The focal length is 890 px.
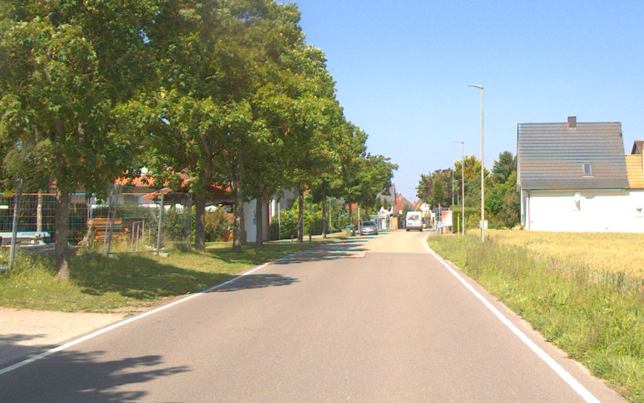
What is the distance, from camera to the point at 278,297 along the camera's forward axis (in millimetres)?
17793

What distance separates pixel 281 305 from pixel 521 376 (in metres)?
8.01

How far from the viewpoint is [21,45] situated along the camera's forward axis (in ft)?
49.9

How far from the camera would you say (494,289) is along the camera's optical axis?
1821 cm

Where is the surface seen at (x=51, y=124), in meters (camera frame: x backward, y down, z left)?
(-17.47, -1.38, 5.11)

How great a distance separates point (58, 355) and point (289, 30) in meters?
29.2

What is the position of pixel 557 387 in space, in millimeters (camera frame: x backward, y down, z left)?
(-7943, 1620, -2153)

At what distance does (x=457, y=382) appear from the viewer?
8301 mm

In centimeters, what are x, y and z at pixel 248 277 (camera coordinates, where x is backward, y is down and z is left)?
(-2503, 201, 204)

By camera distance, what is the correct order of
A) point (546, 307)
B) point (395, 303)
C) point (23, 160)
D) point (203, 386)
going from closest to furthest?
point (203, 386) < point (546, 307) < point (395, 303) < point (23, 160)

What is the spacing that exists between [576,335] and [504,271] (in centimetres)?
966

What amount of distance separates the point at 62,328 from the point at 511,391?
288 inches

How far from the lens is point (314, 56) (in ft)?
150

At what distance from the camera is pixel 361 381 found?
8316 mm

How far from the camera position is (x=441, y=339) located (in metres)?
11.1

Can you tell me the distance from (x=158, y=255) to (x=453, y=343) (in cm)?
1875

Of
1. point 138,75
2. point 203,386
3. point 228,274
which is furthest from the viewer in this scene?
point 228,274

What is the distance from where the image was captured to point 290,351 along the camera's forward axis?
10501 mm

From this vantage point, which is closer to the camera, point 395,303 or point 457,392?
point 457,392

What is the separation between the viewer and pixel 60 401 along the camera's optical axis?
7756 mm

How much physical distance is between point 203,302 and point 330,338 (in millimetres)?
5979
